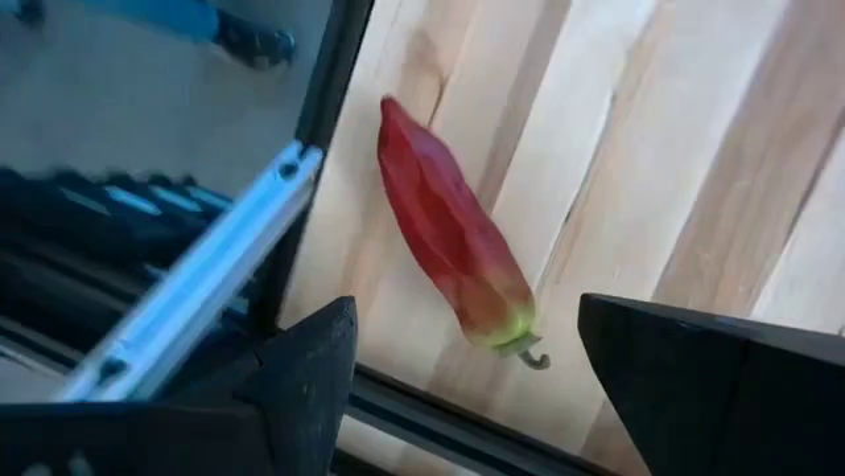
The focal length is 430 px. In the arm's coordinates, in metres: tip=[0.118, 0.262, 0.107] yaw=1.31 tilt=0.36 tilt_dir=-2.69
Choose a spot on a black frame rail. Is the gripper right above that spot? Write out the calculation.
Black frame rail: pixel (330, 91)
Where the gripper would land: (500, 265)
Offset right in the image ≈ -0.094 m
Offset up in the image ≈ 0.089 m
Image right, in the arm's axes = (cos(yaw), sin(yaw)) = (cos(1.31), sin(1.31)) = (0.258, 0.966)
Image up, in the arm's axes = (-sin(yaw), cos(yaw)) = (-0.966, 0.258)
Move = offset right · image right + offset up · image up = -0.094 · (0.258, 0.966) + 0.089 · (-0.966, 0.258) = (-0.110, -0.068) m
Target = tip + move = (0.118, 0.262) + (-0.110, -0.068) = (0.008, 0.194) m
Length of the move = √((-0.110)² + (-0.068)²) = 0.129 m
Lined up (within 0.02 m)? 0.129 ≥ 0.02, so no
